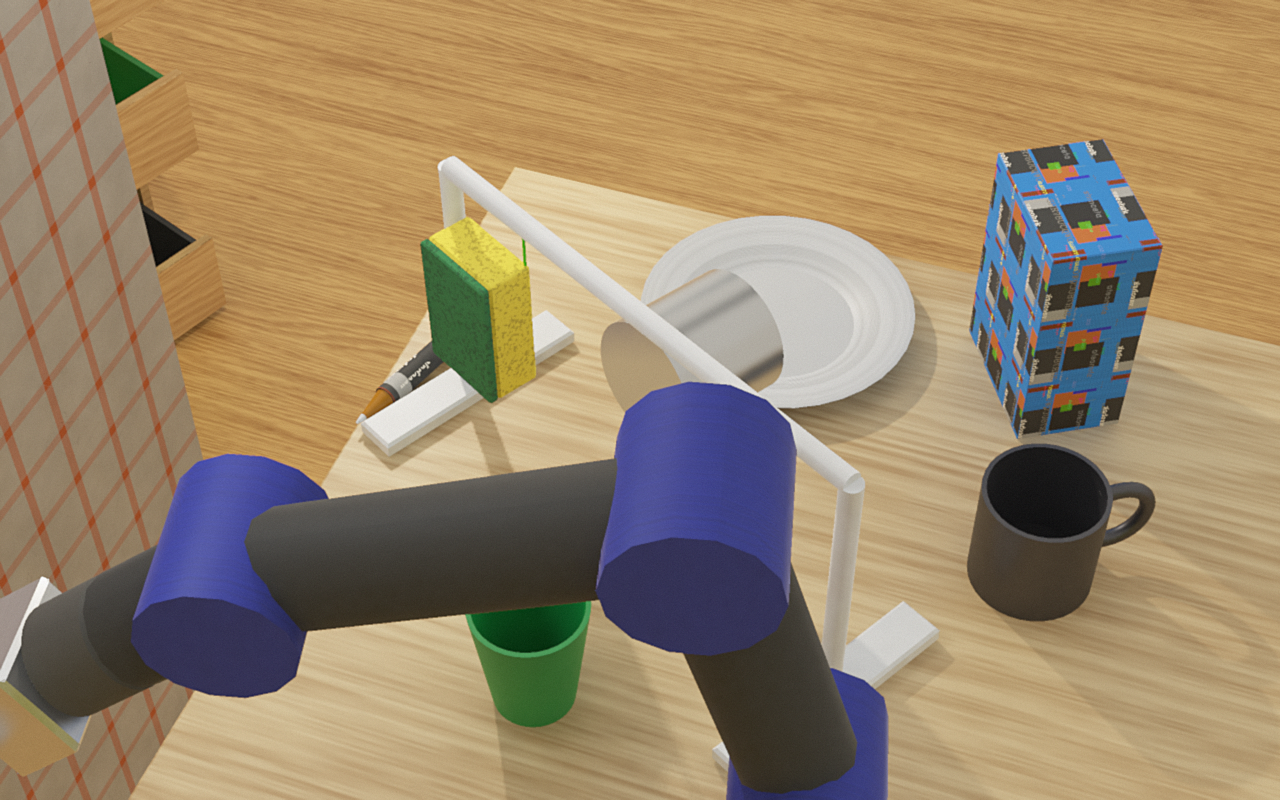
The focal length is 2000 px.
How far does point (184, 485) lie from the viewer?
95.6 centimetres

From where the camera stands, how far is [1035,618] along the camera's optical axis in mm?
1222

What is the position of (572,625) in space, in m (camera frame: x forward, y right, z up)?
(1.167, -0.039, -0.131)

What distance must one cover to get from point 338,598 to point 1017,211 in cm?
55.9

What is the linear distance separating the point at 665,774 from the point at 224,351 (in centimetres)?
152.4

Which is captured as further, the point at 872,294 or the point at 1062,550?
the point at 872,294

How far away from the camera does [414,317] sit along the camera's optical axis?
8.493 ft

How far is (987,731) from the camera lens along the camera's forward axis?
1.171 m

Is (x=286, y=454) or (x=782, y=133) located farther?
(x=782, y=133)

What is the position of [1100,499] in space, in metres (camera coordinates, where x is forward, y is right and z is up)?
(1.210, 0.278, -0.060)

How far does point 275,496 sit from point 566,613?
27.3 cm

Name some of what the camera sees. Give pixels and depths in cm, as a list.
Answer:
- sponge (479, 309): 120.2 cm
- mug (1051, 510): 125.8 cm

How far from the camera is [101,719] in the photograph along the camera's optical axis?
1.892 m

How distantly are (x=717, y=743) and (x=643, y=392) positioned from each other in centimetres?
20.9

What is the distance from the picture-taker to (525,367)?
1.260 meters

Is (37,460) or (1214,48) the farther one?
(1214,48)

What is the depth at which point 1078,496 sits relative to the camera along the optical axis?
48.58 inches

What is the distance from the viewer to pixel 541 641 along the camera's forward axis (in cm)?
119.4
